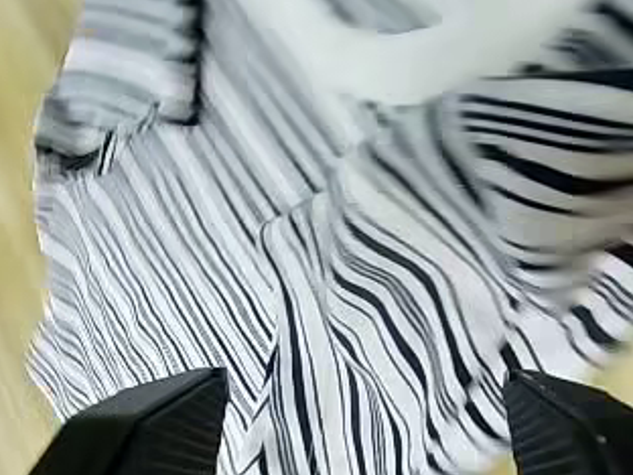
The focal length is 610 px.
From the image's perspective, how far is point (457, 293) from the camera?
5.34 inches

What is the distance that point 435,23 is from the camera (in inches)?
5.84

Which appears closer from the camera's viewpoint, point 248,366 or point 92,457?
point 92,457

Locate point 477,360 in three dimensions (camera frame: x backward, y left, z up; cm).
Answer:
(-13.6, -3.7, -2.8)

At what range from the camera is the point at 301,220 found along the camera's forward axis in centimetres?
19.2

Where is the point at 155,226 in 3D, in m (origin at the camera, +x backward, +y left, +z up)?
(-0.267, 0.066, 0.003)

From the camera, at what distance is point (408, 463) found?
161 mm

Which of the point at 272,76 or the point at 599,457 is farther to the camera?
the point at 272,76

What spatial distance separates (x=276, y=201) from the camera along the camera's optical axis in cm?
20.2

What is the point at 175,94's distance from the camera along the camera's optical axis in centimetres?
24.1

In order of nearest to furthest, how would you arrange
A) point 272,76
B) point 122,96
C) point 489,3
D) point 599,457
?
point 599,457, point 489,3, point 272,76, point 122,96

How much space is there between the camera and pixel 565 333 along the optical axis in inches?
4.72

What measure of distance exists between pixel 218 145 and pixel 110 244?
104 millimetres

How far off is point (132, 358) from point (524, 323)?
0.743 feet

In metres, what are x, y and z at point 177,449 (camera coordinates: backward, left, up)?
(-0.081, 0.019, -0.028)

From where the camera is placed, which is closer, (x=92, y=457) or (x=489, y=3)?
(x=92, y=457)

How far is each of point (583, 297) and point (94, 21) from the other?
234 mm

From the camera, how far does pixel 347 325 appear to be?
6.88 inches

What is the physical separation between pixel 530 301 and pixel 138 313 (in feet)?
0.691

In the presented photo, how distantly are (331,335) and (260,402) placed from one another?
52mm

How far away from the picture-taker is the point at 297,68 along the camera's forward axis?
0.626 feet

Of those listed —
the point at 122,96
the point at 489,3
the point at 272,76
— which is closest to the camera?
the point at 489,3

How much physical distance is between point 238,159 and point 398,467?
4.57 inches
